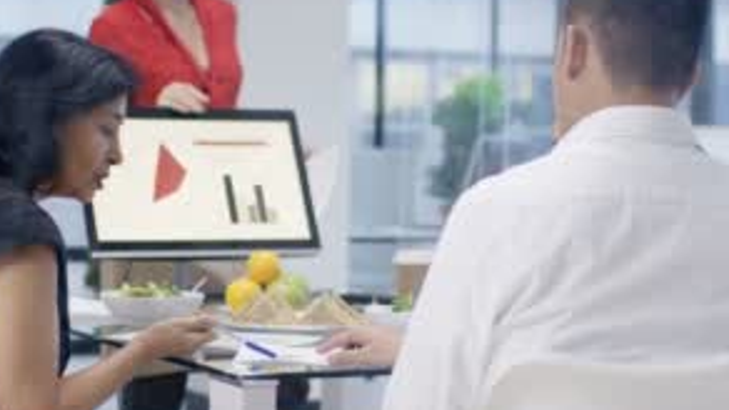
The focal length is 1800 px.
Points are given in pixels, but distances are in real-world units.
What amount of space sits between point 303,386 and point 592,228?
1763mm

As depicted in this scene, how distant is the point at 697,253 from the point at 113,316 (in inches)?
56.6

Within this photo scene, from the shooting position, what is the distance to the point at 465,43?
6245 mm

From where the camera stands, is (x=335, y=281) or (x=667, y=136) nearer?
(x=667, y=136)

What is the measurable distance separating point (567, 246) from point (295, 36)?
461cm

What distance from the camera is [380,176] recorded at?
654cm

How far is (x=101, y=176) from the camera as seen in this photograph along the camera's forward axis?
2565 millimetres

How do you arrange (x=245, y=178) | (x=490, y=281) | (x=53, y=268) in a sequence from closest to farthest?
(x=490, y=281) < (x=53, y=268) < (x=245, y=178)

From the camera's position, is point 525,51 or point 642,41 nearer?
point 642,41

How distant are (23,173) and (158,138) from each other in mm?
998

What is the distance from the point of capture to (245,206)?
3.47 m

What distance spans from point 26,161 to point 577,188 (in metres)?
0.87

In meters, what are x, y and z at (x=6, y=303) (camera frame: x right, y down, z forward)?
(-0.46, 0.13, 2.30)

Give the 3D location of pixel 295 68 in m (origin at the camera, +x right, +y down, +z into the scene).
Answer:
(-0.25, -0.49, 6.43)

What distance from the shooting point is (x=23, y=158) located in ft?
7.99

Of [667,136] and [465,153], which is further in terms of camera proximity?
[465,153]

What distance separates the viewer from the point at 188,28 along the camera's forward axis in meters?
4.05

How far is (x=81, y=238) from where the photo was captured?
12.0 feet

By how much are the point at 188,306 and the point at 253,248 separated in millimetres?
402

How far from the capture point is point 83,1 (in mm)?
6603

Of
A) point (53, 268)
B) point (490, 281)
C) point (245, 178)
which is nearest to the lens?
point (490, 281)

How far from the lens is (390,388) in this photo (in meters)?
2.05

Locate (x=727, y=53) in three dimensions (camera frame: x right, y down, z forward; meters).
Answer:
(0.53, -0.22, 2.69)
